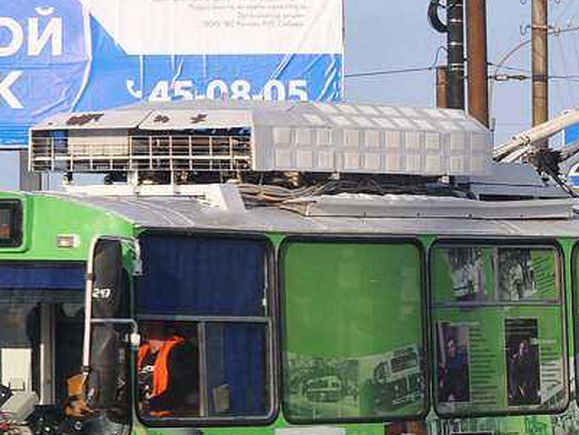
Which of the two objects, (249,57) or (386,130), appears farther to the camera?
(249,57)

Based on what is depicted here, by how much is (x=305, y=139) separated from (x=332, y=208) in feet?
1.91

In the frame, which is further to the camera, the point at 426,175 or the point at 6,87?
the point at 6,87

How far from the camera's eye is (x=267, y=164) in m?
12.2

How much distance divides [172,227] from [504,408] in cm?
258

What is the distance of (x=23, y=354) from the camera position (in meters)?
11.1

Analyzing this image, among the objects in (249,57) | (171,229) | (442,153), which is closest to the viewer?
(171,229)

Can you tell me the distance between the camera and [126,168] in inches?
488

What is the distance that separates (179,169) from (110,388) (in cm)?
241

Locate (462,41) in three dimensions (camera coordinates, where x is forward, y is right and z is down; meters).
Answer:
(24.44, 1.94, -1.98)

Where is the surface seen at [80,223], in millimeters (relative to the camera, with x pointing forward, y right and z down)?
(10980, -1047, 30)

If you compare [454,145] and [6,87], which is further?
[6,87]

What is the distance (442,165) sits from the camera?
1299cm

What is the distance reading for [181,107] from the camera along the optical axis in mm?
12536

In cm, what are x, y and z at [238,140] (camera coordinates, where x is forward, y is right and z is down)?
(1233, -28, -43)

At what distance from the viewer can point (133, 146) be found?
40.6ft

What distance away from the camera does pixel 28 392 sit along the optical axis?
11007 millimetres

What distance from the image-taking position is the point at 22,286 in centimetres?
1109

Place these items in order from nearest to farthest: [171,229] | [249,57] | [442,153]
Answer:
1. [171,229]
2. [442,153]
3. [249,57]

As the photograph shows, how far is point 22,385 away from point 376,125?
292cm

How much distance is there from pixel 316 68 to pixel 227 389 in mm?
16193

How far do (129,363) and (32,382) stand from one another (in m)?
0.58

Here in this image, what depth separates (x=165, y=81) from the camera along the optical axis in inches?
1068
